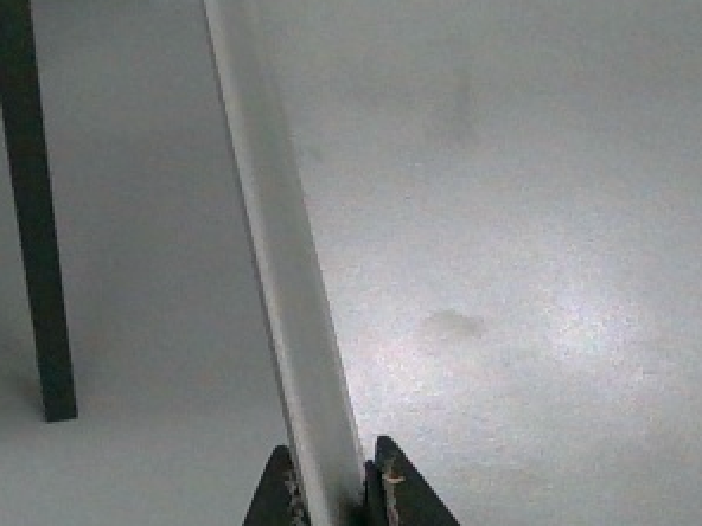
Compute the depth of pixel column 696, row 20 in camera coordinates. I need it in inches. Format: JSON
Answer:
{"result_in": 5.7}
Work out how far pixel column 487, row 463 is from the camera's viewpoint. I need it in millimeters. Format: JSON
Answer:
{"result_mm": 106}
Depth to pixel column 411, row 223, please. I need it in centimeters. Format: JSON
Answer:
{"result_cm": 11.9}
